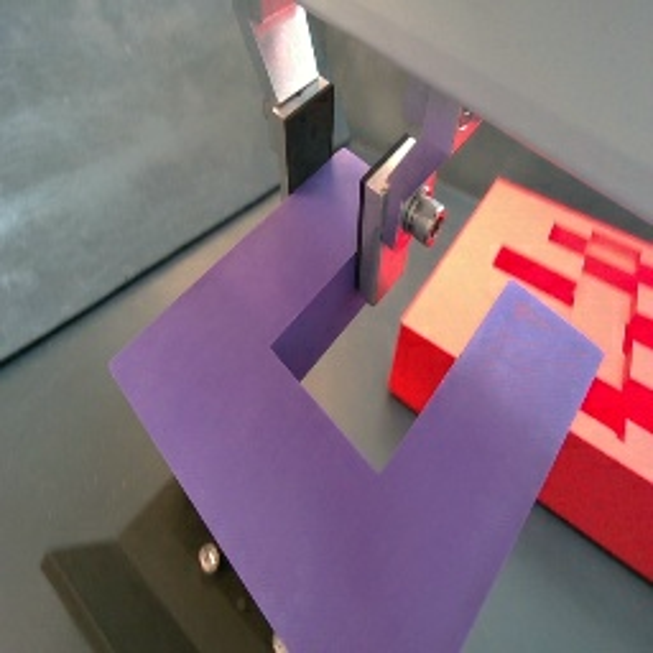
excess range of pixel <205, 177> relative to pixel <452, 552> (millimeters) = 316
farther item, pixel <621, 411> vs pixel <567, 358> = pixel <621, 411>
estimated 3D distance, pixel <529, 294> to pixel <567, 358> (millimeters) = 18
pixel <233, 312> distance to camera (millimeters) = 121
